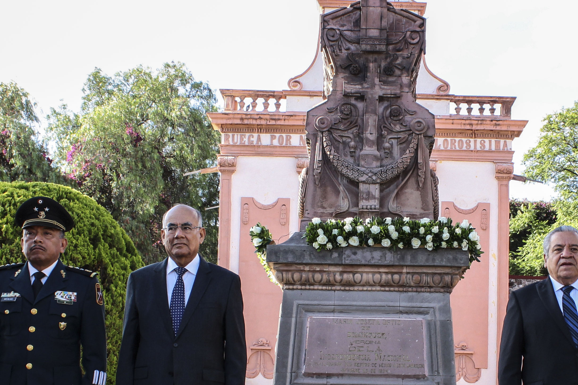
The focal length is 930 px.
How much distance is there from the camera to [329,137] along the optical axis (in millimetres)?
10039

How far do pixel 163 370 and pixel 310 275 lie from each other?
421cm

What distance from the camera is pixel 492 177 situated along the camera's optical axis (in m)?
24.4

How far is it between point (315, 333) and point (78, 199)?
5.47 metres

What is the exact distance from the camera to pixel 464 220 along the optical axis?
24.2 m

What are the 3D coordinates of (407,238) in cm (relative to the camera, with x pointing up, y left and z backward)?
(-43, -113, -876)

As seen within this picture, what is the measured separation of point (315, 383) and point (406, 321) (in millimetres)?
1010

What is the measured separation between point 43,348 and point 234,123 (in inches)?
809

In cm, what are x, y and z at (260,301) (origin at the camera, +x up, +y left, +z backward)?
(-277, 71, -2370)

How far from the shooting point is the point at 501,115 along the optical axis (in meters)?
24.7

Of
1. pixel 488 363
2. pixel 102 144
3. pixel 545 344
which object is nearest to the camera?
pixel 545 344

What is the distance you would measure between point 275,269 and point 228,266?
15.6 metres

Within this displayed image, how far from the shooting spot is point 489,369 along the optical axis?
74.4 ft

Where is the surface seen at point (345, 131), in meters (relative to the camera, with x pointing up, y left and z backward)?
(0.64, -0.61, -10.04)

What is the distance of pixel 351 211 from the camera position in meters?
9.73

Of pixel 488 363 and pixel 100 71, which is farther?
pixel 100 71

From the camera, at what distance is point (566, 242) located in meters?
4.70

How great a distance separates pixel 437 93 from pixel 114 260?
14817 millimetres

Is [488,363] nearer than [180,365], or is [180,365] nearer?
[180,365]

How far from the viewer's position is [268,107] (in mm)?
25442

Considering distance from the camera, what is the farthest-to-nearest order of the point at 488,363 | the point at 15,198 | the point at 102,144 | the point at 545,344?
the point at 102,144
the point at 488,363
the point at 15,198
the point at 545,344

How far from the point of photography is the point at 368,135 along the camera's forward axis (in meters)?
9.94

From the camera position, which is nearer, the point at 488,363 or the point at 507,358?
the point at 507,358
